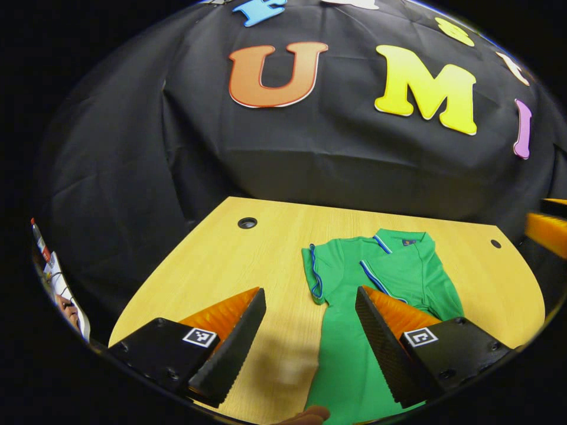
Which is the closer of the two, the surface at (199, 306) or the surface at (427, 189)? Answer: The surface at (199, 306).
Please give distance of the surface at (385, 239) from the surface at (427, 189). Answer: 0.251 metres.
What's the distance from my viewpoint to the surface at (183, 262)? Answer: 0.374 metres.
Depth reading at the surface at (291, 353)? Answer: 0.199 metres.
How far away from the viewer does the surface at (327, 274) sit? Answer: 0.338 metres.
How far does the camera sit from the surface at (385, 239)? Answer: 0.416 metres.
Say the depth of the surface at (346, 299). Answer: 0.279 metres.
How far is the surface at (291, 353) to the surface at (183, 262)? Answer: 0.308 metres.
